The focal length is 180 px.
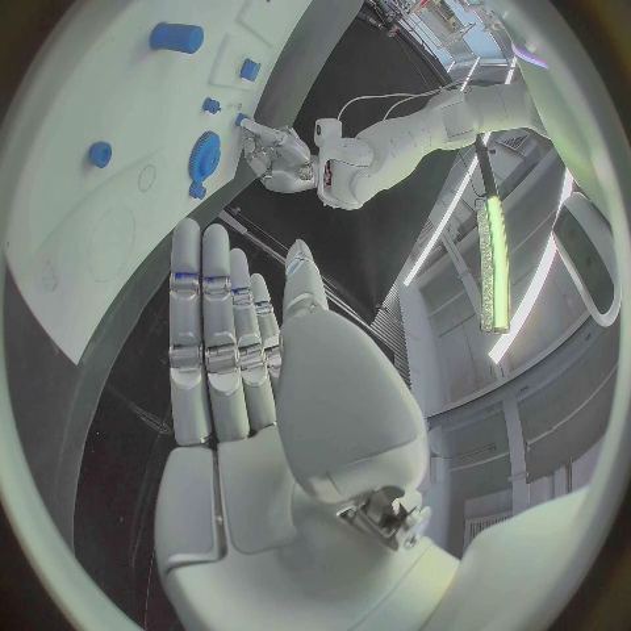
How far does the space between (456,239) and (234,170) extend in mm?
3531

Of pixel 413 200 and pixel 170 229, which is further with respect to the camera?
pixel 413 200

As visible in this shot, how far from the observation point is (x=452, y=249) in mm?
2055

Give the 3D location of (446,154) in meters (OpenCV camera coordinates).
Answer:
(1.060, -0.994, 0.906)

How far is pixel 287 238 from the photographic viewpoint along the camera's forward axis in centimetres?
110.3

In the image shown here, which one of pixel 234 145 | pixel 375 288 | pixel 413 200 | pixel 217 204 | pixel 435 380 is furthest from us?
pixel 435 380

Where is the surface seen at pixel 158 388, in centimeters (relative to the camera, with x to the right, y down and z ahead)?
(-62.0, 24.3, 54.8)

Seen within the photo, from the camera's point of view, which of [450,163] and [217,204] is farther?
[450,163]

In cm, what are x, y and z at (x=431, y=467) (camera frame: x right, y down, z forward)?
(123.2, 122.9, 127.3)

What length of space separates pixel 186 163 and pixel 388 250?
1343mm

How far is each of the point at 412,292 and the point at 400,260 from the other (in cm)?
133.7

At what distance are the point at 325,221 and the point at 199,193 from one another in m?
0.984

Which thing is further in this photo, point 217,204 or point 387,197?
point 387,197

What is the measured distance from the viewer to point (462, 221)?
7.399 feet

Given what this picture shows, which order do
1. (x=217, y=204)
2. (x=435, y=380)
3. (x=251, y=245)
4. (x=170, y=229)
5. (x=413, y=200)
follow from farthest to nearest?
1. (x=435, y=380)
2. (x=413, y=200)
3. (x=251, y=245)
4. (x=217, y=204)
5. (x=170, y=229)

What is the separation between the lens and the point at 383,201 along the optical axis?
1.067m

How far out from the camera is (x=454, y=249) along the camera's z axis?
203.6 cm

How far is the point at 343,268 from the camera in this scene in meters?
1.259

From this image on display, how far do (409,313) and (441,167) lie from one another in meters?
1.413

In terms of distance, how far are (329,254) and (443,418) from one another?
180.2 cm

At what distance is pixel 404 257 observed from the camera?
1.282 m

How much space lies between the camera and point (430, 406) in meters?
1.569

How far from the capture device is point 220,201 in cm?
36.0
